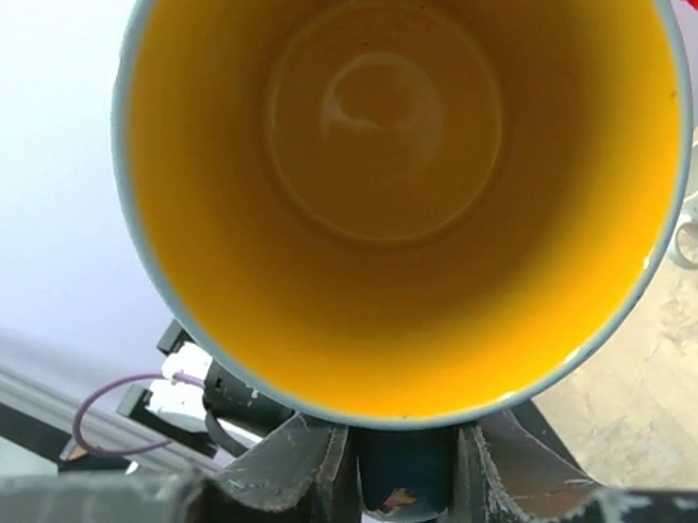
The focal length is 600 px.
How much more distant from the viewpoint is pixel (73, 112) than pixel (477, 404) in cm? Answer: Roughly 65.3 cm farther from the camera.
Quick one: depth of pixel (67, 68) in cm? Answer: 73.1 cm, roughly.
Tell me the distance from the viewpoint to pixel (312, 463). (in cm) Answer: Maybe 8.3 cm.
